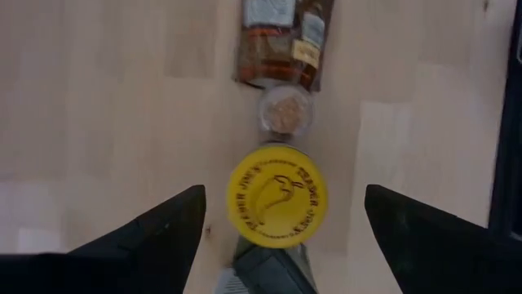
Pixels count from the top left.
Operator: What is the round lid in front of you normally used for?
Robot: Closing a container
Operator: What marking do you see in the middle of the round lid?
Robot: There is a dark, bird-like outline in the middle of the lid.
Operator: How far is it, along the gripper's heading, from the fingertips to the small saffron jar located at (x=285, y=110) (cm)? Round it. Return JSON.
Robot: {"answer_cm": 7}
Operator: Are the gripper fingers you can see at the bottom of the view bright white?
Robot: No, the gripper fingers are black.
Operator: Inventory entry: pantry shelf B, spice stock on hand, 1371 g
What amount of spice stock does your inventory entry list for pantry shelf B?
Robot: The entry lists 1371 g of spice stock on hand.
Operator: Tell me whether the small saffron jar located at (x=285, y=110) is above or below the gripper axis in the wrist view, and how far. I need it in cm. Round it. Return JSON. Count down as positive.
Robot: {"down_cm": -2}
